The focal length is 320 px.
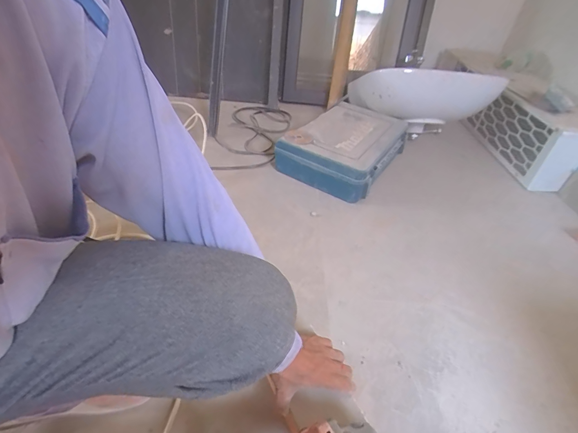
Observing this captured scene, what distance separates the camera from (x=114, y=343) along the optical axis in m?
0.270

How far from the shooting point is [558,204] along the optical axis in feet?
3.391

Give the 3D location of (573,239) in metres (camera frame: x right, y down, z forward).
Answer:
(0.828, 0.066, 0.928)

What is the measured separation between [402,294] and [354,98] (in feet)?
2.635

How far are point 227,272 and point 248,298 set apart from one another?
3.2 centimetres

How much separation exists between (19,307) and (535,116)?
1.438m

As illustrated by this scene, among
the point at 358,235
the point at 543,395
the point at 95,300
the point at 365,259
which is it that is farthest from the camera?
the point at 358,235

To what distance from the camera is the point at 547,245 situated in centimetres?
94.3

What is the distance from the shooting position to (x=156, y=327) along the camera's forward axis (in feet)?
0.888

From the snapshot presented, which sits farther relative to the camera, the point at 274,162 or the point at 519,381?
the point at 274,162

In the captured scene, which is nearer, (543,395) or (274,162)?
(543,395)

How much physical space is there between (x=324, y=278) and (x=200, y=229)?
432 millimetres

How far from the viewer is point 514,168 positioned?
1193 millimetres

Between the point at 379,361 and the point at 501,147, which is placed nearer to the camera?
the point at 379,361

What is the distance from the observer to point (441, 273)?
2.503 feet

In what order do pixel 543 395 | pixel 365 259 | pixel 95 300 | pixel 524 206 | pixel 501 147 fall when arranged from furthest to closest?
pixel 501 147, pixel 524 206, pixel 365 259, pixel 543 395, pixel 95 300

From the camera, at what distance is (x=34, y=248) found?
0.708ft

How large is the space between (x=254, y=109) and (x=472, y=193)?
0.866 metres

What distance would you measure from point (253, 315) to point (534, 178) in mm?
1310

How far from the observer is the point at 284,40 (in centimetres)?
120.3

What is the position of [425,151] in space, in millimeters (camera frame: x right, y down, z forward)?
(492, -235, 1150)

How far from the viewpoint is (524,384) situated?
0.581 m

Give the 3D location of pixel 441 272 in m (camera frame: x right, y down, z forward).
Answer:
(0.365, 0.136, 0.765)
